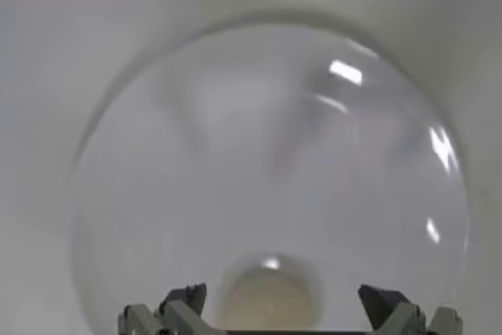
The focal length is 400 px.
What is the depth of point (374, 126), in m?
0.34
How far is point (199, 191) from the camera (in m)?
0.32
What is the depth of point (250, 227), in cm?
33.3
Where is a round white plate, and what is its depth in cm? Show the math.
Location: (270, 149)
Opposite edges: (76, 208), (455, 157)
Span in the image = √((455 − 76)² + (208 − 157)²) = 382 px
True span ≈ 31.4 cm
Distance from the camera = focal length × true span ÷ span in the image = 400 × 31.4 ÷ 382 = 32.9 cm
